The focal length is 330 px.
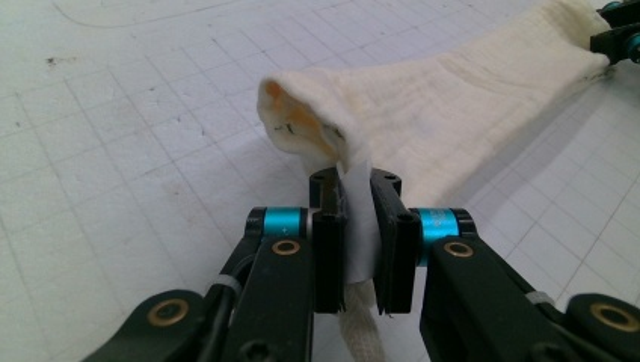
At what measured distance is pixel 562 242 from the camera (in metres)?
0.150

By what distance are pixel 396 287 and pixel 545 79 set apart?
20.0 centimetres

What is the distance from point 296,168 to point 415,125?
70 millimetres

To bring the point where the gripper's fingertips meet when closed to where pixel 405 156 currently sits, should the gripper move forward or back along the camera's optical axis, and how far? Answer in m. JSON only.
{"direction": "forward", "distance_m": 0.048}

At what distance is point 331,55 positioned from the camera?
0.205 metres

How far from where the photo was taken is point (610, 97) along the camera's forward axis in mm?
231

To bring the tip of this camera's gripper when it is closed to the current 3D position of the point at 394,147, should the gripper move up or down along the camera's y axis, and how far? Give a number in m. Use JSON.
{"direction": "up", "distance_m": 0.024}

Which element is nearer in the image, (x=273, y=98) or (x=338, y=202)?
(x=338, y=202)

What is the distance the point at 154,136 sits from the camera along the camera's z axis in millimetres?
148

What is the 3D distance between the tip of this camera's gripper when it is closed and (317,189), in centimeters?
2.0

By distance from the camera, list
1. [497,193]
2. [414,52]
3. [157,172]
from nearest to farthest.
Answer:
[157,172] < [497,193] < [414,52]

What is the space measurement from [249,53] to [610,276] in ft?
0.696

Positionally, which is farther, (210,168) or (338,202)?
(210,168)

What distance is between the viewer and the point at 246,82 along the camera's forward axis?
0.584 feet

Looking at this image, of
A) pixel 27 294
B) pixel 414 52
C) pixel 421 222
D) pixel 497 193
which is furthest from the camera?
pixel 414 52

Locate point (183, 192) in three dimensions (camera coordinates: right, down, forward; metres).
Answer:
(-0.056, 0.005, 0.134)

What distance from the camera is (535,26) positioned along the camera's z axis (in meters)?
0.236

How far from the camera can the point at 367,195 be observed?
95 mm

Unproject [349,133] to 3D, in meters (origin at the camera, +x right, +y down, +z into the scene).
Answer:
(0.009, -0.015, 0.106)

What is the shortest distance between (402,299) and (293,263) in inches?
1.24

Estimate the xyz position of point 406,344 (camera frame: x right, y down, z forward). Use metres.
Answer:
(0.027, 0.052, 0.103)

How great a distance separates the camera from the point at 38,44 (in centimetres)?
17.0

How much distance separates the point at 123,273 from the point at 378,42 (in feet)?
0.650

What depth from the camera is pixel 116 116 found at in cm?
15.1

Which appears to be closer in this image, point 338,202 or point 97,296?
point 338,202

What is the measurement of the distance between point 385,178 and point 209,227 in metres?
0.070

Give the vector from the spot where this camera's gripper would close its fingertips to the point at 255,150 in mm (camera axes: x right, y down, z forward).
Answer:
(-40, -22, 39)
